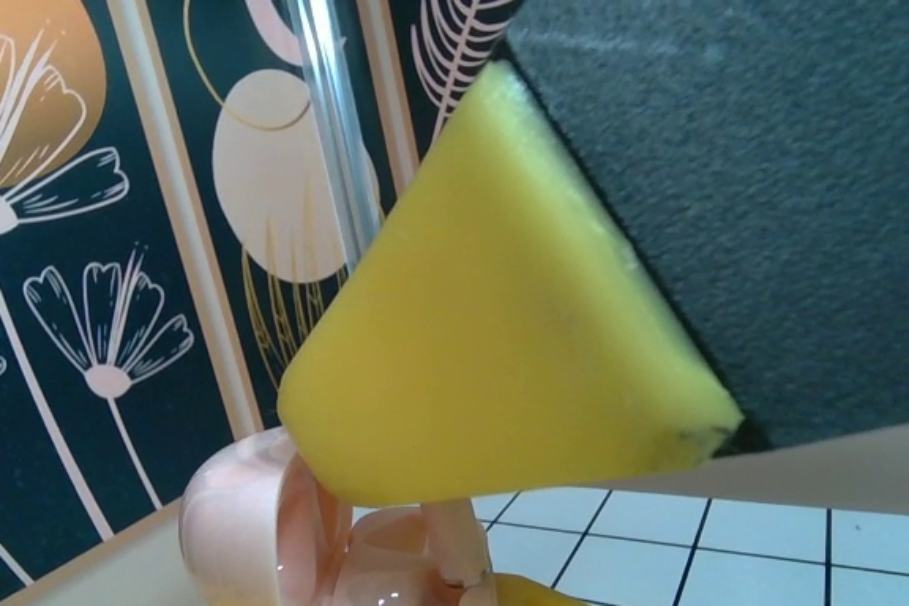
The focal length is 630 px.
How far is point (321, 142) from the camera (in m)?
0.802
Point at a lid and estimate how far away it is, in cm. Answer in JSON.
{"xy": [262, 529], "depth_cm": 6.3}
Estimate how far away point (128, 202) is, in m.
0.584
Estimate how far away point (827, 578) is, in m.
0.483
